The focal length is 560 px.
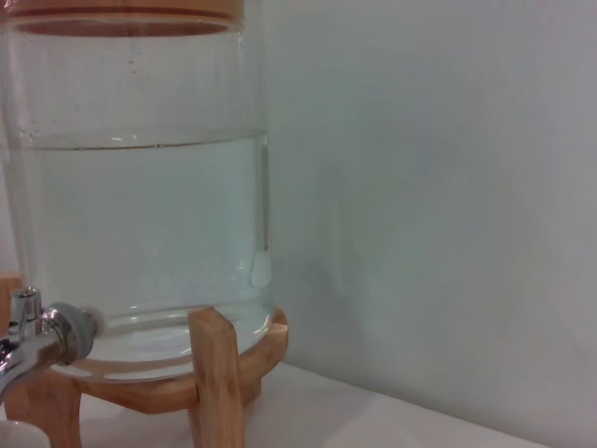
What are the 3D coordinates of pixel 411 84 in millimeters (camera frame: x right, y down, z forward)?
(77, -102, 408)

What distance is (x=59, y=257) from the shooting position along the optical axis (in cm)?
31.0

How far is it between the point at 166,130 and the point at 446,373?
294 millimetres

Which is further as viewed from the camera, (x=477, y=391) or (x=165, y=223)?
(x=477, y=391)

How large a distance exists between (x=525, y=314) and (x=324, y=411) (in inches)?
6.98

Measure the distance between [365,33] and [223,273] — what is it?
0.214 metres

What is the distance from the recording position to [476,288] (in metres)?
0.419

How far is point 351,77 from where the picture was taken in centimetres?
43.3

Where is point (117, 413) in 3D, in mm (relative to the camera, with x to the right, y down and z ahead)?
(-154, 153, 467)

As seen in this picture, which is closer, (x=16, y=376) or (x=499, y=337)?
(x=16, y=376)

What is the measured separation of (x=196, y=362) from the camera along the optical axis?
0.966 ft

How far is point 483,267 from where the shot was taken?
1.350 ft

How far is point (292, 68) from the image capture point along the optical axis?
0.461m

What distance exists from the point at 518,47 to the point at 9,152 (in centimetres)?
30.8

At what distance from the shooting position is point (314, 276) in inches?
19.81

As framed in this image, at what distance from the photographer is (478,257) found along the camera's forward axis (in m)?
0.412

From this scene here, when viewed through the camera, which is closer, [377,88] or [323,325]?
[377,88]
